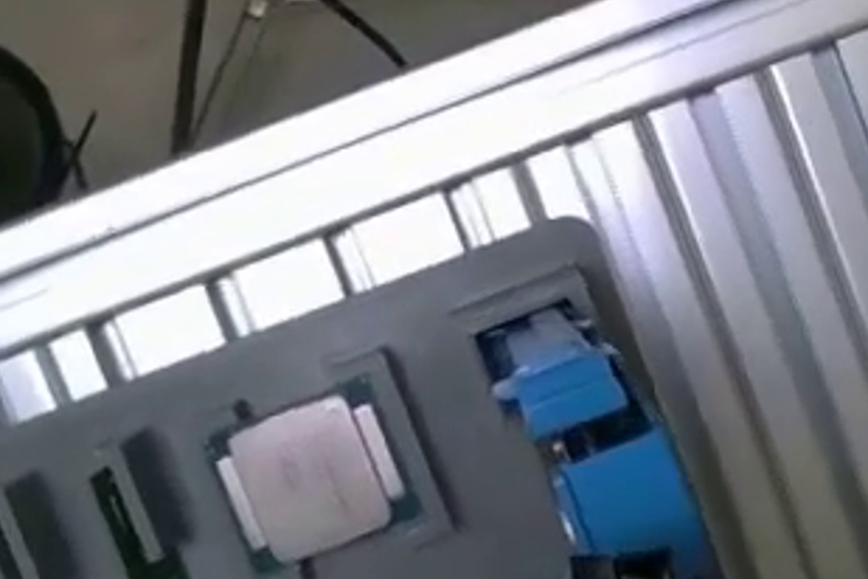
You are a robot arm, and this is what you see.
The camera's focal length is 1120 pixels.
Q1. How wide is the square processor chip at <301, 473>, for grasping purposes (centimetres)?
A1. About 5.0 cm

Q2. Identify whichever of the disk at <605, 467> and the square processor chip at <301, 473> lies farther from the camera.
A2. The square processor chip

